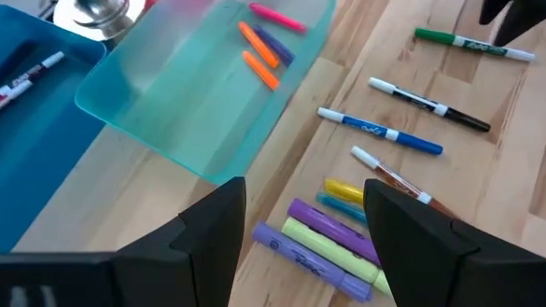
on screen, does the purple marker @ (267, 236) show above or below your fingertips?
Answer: Below.
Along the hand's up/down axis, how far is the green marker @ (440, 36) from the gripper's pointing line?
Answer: 5.1 cm up.
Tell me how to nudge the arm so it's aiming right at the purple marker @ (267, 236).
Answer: 2.5 cm left, 12.6 cm down.
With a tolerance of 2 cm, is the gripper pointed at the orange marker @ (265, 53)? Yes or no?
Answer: No.
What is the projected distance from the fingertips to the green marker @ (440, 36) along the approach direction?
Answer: 29.5 cm.
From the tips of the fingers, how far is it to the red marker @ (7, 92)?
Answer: 44.7 cm.
